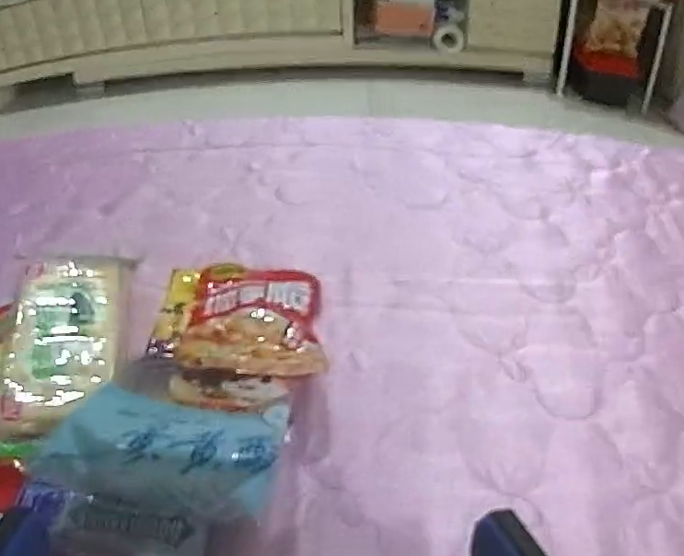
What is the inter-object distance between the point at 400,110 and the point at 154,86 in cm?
69.1

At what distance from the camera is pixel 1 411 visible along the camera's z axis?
0.656ft

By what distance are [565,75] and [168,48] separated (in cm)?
109.5

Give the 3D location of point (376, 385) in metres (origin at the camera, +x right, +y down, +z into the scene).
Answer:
(0.015, 0.046, 0.244)

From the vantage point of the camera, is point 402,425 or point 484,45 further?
point 484,45

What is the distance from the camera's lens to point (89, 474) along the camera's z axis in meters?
0.162

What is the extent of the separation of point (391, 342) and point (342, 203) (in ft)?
0.364

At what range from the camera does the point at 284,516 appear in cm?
19.8

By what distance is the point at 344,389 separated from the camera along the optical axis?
0.793ft

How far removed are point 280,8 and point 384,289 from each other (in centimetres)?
130.8

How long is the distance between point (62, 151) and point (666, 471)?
0.451 meters

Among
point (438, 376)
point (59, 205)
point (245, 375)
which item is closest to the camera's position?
point (245, 375)

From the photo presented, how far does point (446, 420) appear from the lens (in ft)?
0.759

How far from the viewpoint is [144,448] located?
162 millimetres

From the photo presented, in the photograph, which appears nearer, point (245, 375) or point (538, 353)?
point (245, 375)

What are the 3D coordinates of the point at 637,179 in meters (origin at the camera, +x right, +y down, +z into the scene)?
(0.223, -0.080, 0.379)

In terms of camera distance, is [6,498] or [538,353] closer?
[6,498]

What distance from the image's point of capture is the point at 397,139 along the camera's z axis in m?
0.399

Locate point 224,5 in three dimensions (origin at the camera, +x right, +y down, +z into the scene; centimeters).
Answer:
(-28.3, -72.9, 135.1)

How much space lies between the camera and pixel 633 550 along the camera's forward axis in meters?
0.185

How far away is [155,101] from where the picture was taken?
4.618 ft

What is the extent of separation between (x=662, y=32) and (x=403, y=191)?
56.34 inches

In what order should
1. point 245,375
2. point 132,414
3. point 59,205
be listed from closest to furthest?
point 132,414 < point 245,375 < point 59,205
